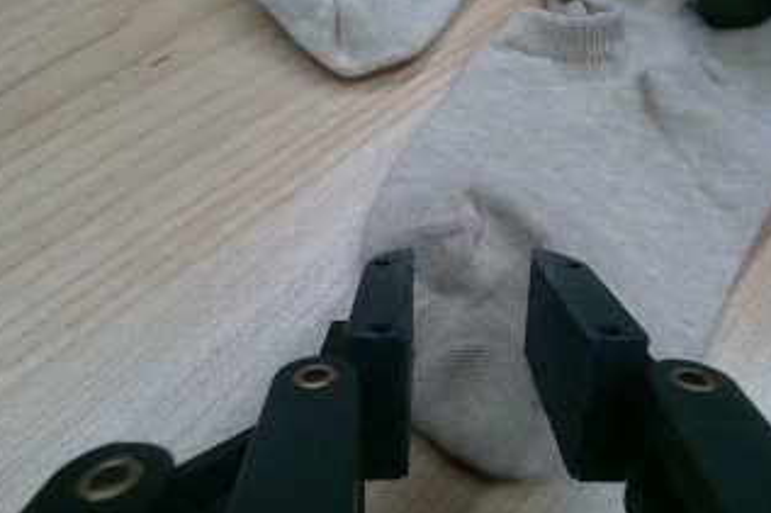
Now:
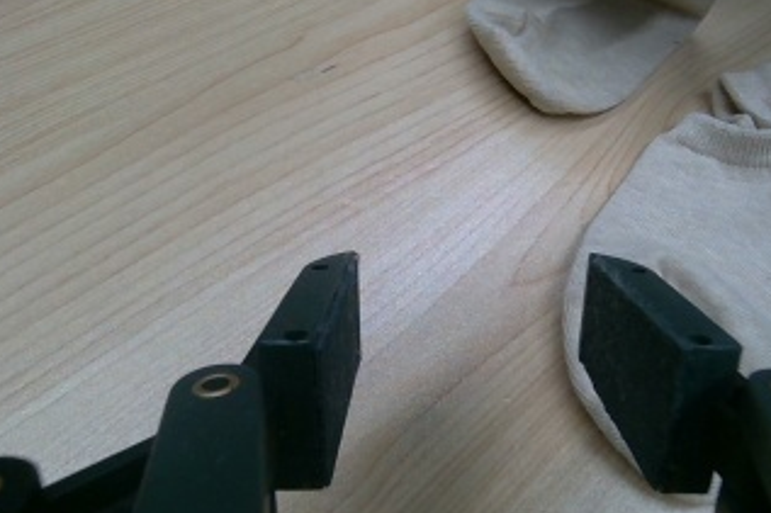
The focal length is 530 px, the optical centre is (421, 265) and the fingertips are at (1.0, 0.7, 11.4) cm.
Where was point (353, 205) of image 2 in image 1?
[180, 256]
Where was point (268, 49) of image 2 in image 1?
[80, 39]
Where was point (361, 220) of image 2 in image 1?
[189, 277]
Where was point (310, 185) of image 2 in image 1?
[122, 232]
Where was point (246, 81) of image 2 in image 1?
[47, 86]
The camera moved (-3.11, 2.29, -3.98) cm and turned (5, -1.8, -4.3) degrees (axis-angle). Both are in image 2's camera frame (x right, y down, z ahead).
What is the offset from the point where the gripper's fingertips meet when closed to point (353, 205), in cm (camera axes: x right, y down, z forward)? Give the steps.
Same point in image 1: (180, 256)
Lens distortion: small
Corrected for the turn = (180, 256) rotated by (-5, 1.8, 4.3) degrees = (199, 285)
Parallax in x = 199 − 353 = -154 px
Pixels from centre = 199 − 421 = -222 px
Depth = (focal length × move right − pixels from centre × move ahead) ÷ parallax = (530 × (-3.11) − (-222) × (-3.98)) ÷ (-154) = (-1648.3 − 883.56) ÷ (-154) = -2531.86 ÷ (-154) = 16.4 cm
Right of the camera = (x − centre x) × depth ÷ focal length = (353 − 421) × 16.4 ÷ 530 = -2.1 cm
Down from the camera = (y − centre y) × depth ÷ focal length = (205 − 265) × 16.4 ÷ 530 = -1.9 cm
From the fingertips = (right, down, depth) − fingertips = (-2.1, -1.9, 16.4) − (1.0, 0.7, 11.4) = (-3.1, -2.6, 5.0) cm
Between the fingers? no
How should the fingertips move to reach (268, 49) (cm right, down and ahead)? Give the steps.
Same point in image 1: (80, 39)
Lens distortion: small
Corrected for the turn = (80, 39) rotated by (-5, 1.8, 4.3) degrees = (129, 73)
Parallax in x = 129 − 268 = -139 px
Pixels from centre = 129 − 421 = -292 px
Depth = (focal length × move right − pixels from centre × move ahead) ÷ parallax = (530 × (-3.11) − (-292) × (-3.98)) ÷ (-139) = (-1648.3 − 1162.16) ÷ (-139) = -2810.46 ÷ (-139) = 20.2 cm
Right of the camera = (x − centre x) × depth ÷ focal length = (268 − 421) × 20.2 ÷ 530 = -5.8 cm
Down from the camera = (y − centre y) × depth ÷ focal length = (49 − 265) × 20.2 ÷ 530 = -8.2 cm
From the fingertips = (right, down, depth) − fingertips = (-5.8, -8.2, 20.2) − (1.0, 0.7, 11.4) = (-6.8, -8.9, 8.8) cm
Between the fingers? no
